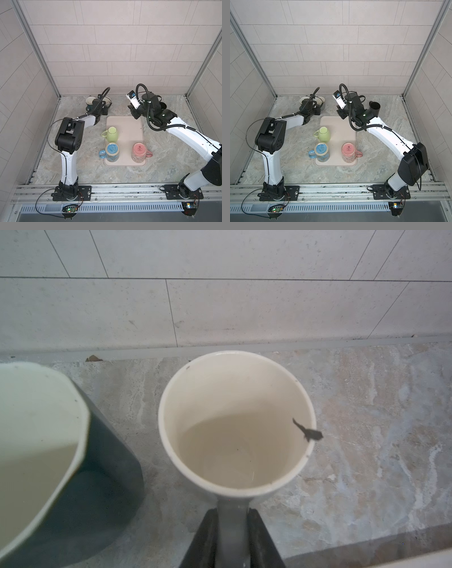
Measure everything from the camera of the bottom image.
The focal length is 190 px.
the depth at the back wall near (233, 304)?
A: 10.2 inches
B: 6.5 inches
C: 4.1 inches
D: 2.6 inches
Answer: A
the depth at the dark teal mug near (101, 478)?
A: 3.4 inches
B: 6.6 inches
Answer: A
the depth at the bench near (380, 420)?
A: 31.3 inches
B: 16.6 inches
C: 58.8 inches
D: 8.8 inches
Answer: D
